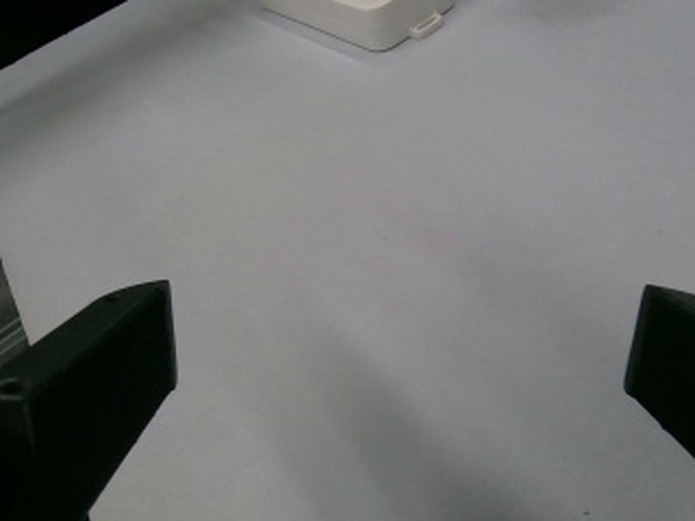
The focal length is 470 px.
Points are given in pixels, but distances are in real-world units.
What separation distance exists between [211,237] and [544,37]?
208 mm

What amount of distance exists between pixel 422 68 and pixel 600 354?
0.622 feet

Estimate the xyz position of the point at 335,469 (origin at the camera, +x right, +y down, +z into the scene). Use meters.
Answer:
(-0.004, 0.068, 0.152)

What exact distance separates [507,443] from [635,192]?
0.111 metres

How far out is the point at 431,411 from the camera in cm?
15.5

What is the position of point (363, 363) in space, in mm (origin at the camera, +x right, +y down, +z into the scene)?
(6, 37, 172)

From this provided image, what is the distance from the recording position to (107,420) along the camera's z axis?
0.242 ft

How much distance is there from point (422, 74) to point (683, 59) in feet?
0.410

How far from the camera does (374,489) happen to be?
14.5 cm

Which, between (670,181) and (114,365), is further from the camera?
(670,181)

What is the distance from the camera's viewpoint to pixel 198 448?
0.170 meters

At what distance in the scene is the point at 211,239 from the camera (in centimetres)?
23.4

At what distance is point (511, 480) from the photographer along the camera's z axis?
0.446 ft

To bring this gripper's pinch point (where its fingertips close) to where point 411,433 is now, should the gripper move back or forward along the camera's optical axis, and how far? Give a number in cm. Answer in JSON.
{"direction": "forward", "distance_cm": 4.0}

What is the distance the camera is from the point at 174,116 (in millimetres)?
317

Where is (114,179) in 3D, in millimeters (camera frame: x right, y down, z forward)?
(-144, -50, 291)

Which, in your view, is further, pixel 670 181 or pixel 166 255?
pixel 166 255

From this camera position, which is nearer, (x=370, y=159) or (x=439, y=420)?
(x=439, y=420)

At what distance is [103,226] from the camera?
265mm

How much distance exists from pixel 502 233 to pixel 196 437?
0.461 feet

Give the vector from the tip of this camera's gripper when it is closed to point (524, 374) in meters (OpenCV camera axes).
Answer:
(0.048, 0.031, 0.040)

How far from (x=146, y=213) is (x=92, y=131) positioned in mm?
123

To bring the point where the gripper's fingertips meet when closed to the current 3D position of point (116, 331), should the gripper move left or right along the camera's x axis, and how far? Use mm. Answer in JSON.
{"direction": "left", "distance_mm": 47}

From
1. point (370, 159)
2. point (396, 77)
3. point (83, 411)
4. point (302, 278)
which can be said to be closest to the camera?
point (83, 411)

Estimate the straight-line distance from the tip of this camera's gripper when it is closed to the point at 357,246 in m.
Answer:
0.094

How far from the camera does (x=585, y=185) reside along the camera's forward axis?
0.190 metres

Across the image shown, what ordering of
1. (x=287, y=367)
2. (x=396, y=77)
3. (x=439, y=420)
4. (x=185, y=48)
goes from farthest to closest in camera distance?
1. (x=185, y=48)
2. (x=396, y=77)
3. (x=287, y=367)
4. (x=439, y=420)
